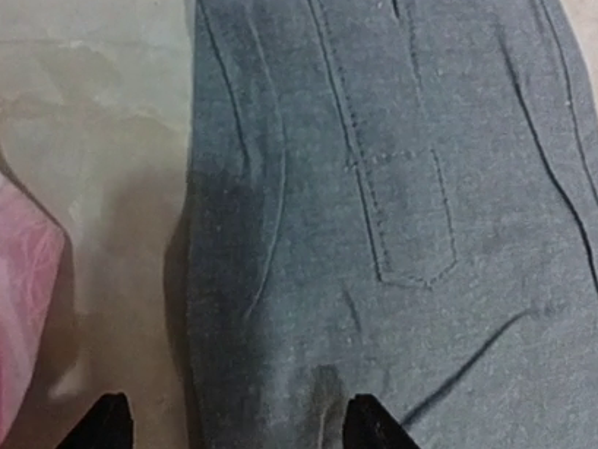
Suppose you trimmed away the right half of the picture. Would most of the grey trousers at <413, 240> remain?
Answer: no
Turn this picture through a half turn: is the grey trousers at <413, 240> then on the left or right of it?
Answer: left
